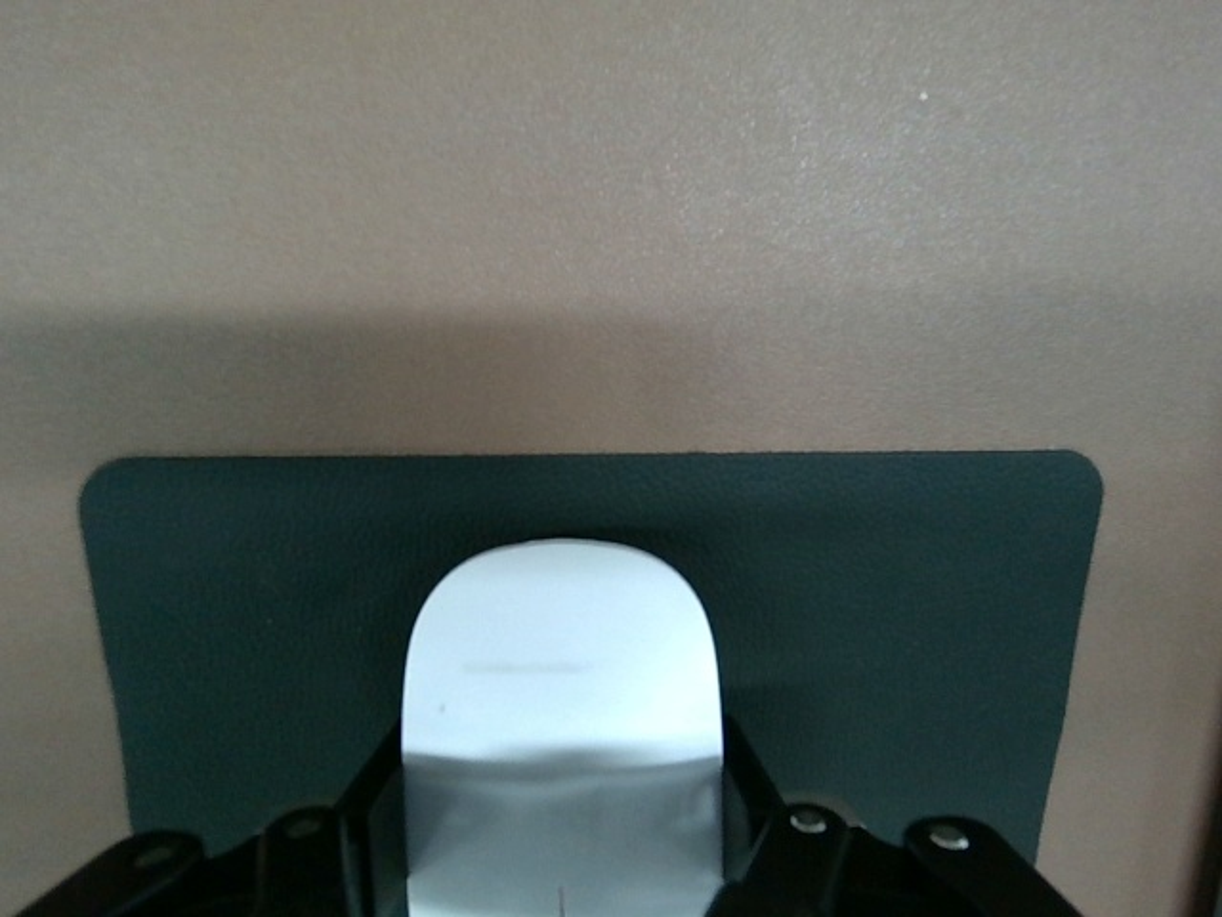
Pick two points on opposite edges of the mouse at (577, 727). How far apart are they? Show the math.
True span ≈ 5.7 cm
Opposite edges: (401, 727), (722, 727)
Span in pixels = 722 − 401 = 321 px
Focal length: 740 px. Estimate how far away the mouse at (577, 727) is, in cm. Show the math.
Depth = focal length × true span ÷ span in pixels = 740 × 5.7 ÷ 321 = 13.1 cm
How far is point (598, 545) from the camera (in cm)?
13.4
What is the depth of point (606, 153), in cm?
13.4
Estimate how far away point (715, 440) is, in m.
0.15
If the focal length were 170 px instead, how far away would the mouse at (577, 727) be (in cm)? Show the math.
Depth = focal length × true span ÷ span in pixels = 170 × 5.7 ÷ 321 = 3.0 cm
